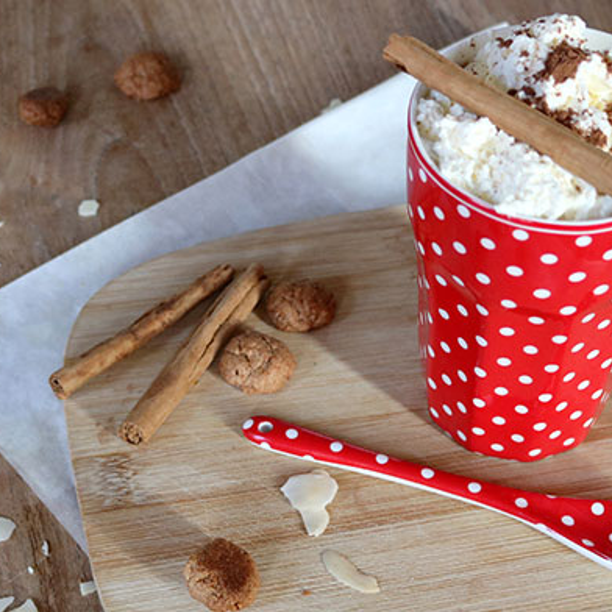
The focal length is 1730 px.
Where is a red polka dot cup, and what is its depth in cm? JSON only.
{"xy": [533, 298], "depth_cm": 49.5}
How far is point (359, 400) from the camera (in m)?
0.588
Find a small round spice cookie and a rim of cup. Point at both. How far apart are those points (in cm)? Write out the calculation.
Small round spice cookie: pixel (256, 362), depth ≈ 58.3 cm
Rim of cup: pixel (573, 225), depth ≈ 46.7 cm
Gap across the image ≈ 9.8 cm
Depth gap = 58.3 - 46.7 = 11.6 cm
Distance = sqrt(gap across the image^2 + depth gap^2) = sqrt(9.8^2 + 11.6^2) = 15.2 cm
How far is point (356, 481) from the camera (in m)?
0.565
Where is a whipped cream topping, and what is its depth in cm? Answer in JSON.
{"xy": [569, 102], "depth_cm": 48.9}
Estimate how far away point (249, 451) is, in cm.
57.4
